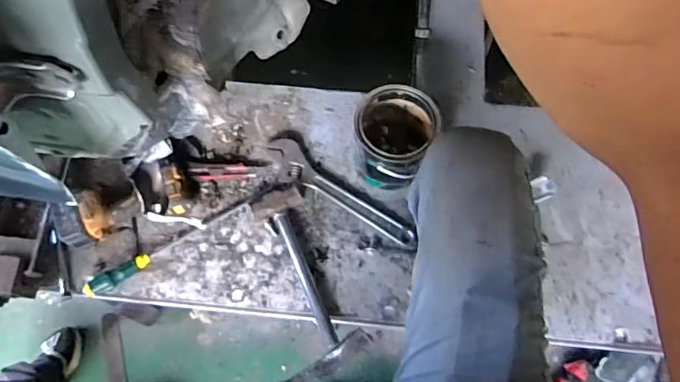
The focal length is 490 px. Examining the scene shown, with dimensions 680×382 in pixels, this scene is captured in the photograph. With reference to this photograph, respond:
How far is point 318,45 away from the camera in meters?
1.721

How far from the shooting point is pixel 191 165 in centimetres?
99.8

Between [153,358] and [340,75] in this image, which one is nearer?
[153,358]

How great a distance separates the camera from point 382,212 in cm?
99.3

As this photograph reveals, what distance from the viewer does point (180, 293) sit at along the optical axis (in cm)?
93.4

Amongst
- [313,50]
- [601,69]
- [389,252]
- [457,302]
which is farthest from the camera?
[313,50]

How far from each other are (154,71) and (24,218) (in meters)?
0.623

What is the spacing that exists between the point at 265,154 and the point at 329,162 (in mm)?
135

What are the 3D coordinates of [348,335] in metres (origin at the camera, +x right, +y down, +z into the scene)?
(0.025, 0.420, 1.417)

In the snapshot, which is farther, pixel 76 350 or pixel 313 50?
pixel 313 50

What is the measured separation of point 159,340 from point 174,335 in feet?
0.148

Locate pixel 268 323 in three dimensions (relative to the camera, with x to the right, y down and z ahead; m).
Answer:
(-0.212, 0.391, 1.435)

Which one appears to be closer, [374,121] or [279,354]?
[374,121]

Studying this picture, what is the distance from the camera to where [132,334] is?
4.657ft

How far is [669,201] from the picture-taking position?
0.169 m

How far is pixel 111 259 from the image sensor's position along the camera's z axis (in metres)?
0.957

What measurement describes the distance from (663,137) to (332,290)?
82.9 cm

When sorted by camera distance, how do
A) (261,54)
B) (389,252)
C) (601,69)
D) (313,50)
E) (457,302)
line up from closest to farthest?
(601,69) → (457,302) → (261,54) → (389,252) → (313,50)

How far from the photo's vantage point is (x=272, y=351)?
1.419m

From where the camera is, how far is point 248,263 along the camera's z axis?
961 millimetres

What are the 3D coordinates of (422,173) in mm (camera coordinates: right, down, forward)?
(104, -22, 611)

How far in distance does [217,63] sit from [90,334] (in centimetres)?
111.4

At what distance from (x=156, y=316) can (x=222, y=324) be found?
0.198 metres
